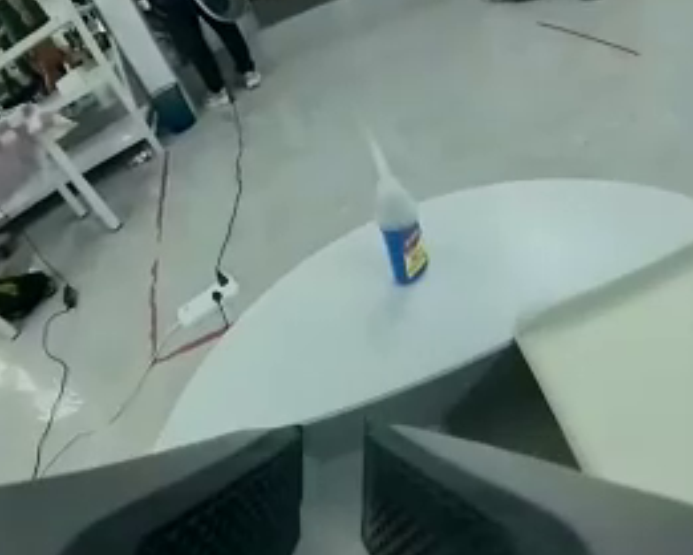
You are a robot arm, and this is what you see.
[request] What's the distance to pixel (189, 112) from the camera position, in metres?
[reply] 2.74 meters
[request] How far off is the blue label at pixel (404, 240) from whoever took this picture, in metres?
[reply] 0.29 meters
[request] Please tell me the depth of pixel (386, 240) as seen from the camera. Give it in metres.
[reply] 0.29 meters
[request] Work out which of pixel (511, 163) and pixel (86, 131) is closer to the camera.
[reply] Pixel (511, 163)
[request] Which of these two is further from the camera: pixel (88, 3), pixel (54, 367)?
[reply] Pixel (88, 3)
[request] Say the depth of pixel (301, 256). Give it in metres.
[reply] 1.47 meters
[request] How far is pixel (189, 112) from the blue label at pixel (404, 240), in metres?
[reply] 2.98 meters
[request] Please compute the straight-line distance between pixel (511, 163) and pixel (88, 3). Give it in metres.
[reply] 3.07 meters
